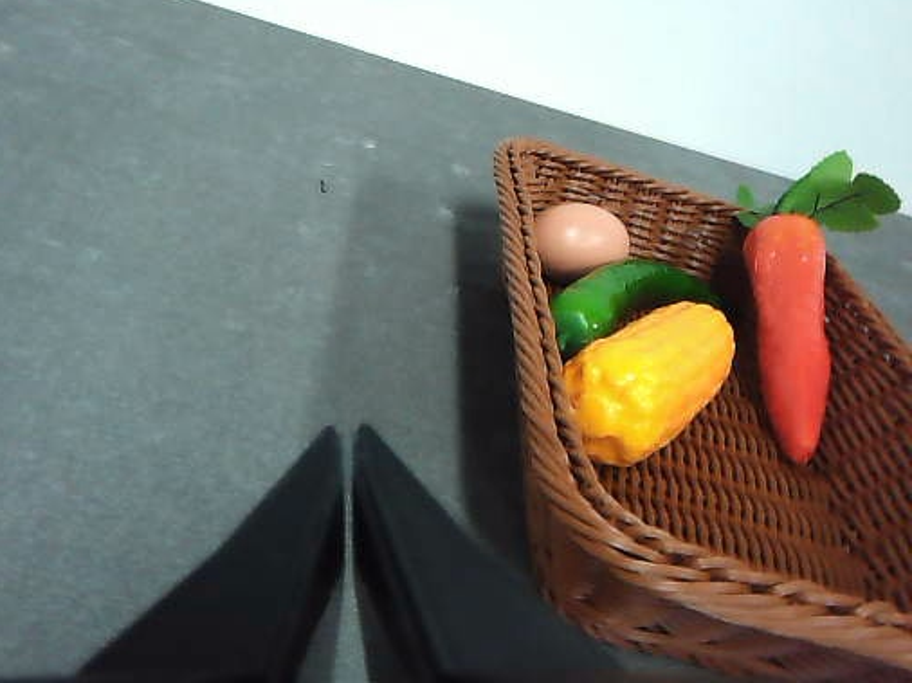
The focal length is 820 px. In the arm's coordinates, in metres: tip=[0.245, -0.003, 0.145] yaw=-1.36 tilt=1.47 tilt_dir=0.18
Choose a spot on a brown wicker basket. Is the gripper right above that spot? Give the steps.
Brown wicker basket: at (685, 591)
Where the gripper would land: below the image
Gap right in the image ≈ 0.107 m
Gap up in the image ≈ 0.053 m
Image right, in the arm's axes = (cos(yaw), sin(yaw)) = (cos(-1.36), sin(-1.36)) = (0.209, -0.978)
Image up, in the arm's axes = (-sin(yaw), cos(yaw)) = (0.978, 0.209)
Move = gap right × image right + gap up × image up = 0.107 × (0.209, -0.978) + 0.053 × (0.978, 0.209) = (0.074, -0.094) m
New position = tip + move = (0.245, -0.003) + (0.074, -0.094) = (0.319, -0.097) m
Distance to move = √(0.074² + (-0.094)²) = 0.120 m
Lined up (within 0.02 m)? 0.120 ≥ 0.02, so no
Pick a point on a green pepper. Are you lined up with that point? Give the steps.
Green pepper: at (597, 303)
Where the gripper would land: below the image
Gap right in the image ≈ 0.137 m
Gap up in the image ≈ 0.225 m
Image right, in the arm's axes = (cos(yaw), sin(yaw)) = (cos(-1.36), sin(-1.36)) = (0.209, -0.978)
Image up, in the arm's axes = (-sin(yaw), cos(yaw)) = (0.978, 0.209)
Move = gap right × image right + gap up × image up = 0.137 × (0.209, -0.978) + 0.225 × (0.978, 0.209) = (0.249, -0.087) m
New position = tip + move = (0.245, -0.003) + (0.249, -0.087) = (0.494, -0.090) m
Distance to move = √(0.249² + (-0.087)²) = 0.264 m
Lined up (within 0.02 m)? 0.264 ≥ 0.02, so no
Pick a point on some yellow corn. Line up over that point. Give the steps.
Yellow corn: at (637, 384)
Where the gripper would land: below the image
Gap right in the image ≈ 0.124 m
Gap up in the image ≈ 0.145 m
Image right, in the arm's axes = (cos(yaw), sin(yaw)) = (cos(-1.36), sin(-1.36)) = (0.209, -0.978)
Image up, in the arm's axes = (-sin(yaw), cos(yaw)) = (0.978, 0.209)
Move = gap right × image right + gap up × image up = 0.124 × (0.209, -0.978) + 0.145 × (0.978, 0.209) = (0.168, -0.091) m
New position = tip + move = (0.245, -0.003) + (0.168, -0.091) = (0.413, -0.094) m
Distance to move = √(0.168² + (-0.091)²) = 0.191 m
Lined up to begin with (within 0.02 m)? 0.191 ≥ 0.02, so no
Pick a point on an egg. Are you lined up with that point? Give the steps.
Egg: at (581, 236)
Where the gripper would land: below the image
Gap right in the image ≈ 0.141 m
Gap up in the image ≈ 0.284 m
Image right, in the arm's axes = (cos(yaw), sin(yaw)) = (cos(-1.36), sin(-1.36)) = (0.209, -0.978)
Image up, in the arm's axes = (-sin(yaw), cos(yaw)) = (0.978, 0.209)
Move = gap right × image right + gap up × image up = 0.141 × (0.209, -0.978) + 0.284 × (0.978, 0.209) = (0.307, -0.079) m
New position = tip + move = (0.245, -0.003) + (0.307, -0.079) = (0.552, -0.082) m
Distance to move = √(0.307² + (-0.079)²) = 0.317 m
Lined up (within 0.02 m)? 0.317 ≥ 0.02, so no
